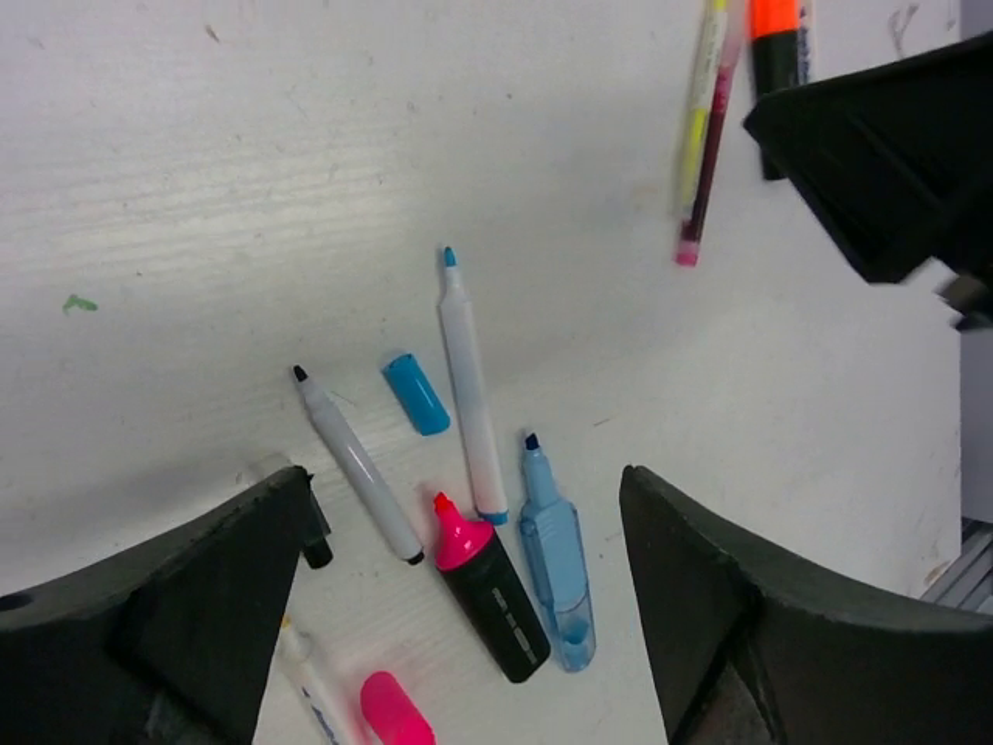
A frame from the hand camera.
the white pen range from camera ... 24 centimeters
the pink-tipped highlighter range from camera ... 24 centimeters
